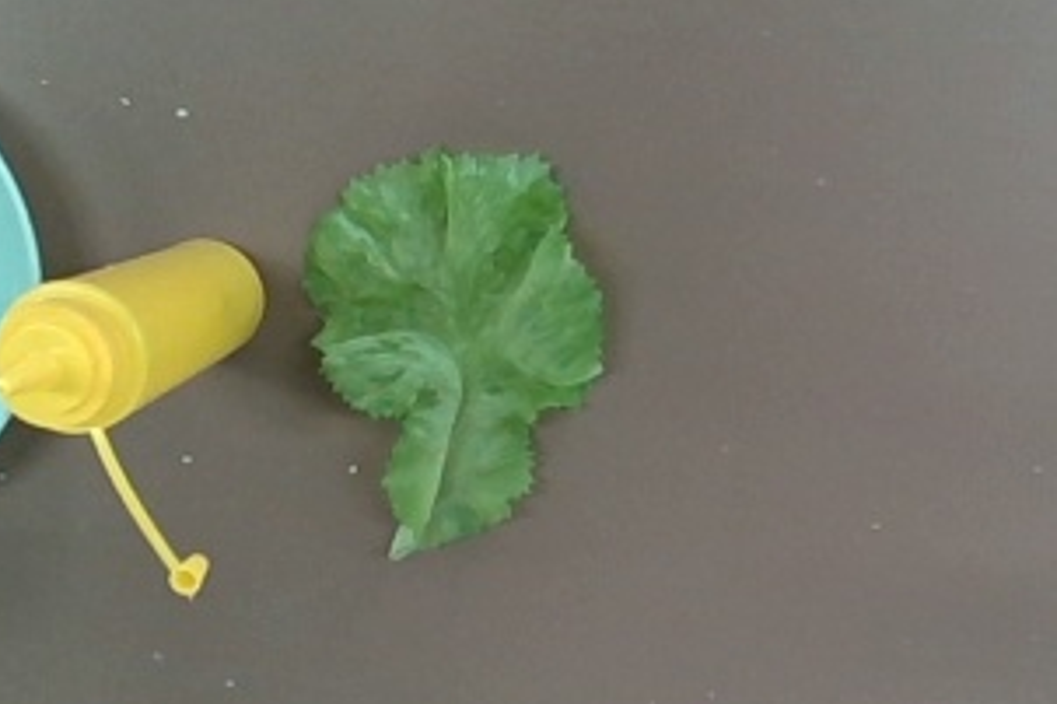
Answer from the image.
What's the minimum gripper opening that fits around the green lettuce leaf (millimetres)? The width across the green lettuce leaf works out to 109mm.
What depth does the camera see the green lettuce leaf at (millimetres)? Along the camera's viewing axis, the green lettuce leaf is 537mm out.
